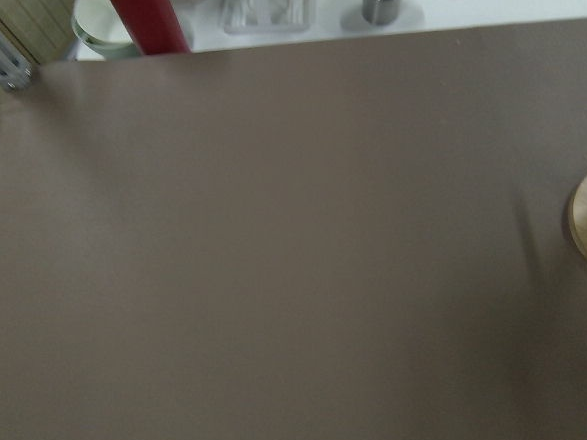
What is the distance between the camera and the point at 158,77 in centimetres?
54.7

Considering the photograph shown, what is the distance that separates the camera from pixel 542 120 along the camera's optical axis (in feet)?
1.579

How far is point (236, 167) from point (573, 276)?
338mm

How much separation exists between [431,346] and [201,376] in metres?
0.206

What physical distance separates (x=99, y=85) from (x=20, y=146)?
4.46 inches

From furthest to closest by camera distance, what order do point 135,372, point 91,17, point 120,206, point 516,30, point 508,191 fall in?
point 91,17 → point 516,30 → point 120,206 → point 508,191 → point 135,372

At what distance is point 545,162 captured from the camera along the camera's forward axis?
1.522ft

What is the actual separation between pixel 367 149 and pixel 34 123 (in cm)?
38.3

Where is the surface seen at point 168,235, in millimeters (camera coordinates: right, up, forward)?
(-126, -16, 469)

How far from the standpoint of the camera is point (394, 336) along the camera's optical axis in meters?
0.415

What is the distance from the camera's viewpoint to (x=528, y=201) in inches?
17.74

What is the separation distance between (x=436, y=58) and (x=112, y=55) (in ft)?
1.397

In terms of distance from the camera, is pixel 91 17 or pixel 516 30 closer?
pixel 516 30

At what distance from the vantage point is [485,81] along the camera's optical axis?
1.656ft

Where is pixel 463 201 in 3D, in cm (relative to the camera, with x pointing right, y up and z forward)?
(16.6, 1.8, 45.6)

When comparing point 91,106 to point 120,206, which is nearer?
point 120,206

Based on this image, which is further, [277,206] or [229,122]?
[229,122]

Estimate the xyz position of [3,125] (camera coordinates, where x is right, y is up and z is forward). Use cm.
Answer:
(-33.9, 11.1, 54.0)

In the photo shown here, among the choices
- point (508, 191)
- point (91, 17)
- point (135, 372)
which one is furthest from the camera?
point (91, 17)

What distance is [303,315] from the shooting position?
428 mm

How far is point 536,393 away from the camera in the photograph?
0.388 meters

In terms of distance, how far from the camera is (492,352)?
0.403 m

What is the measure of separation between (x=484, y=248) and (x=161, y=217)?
0.318 metres
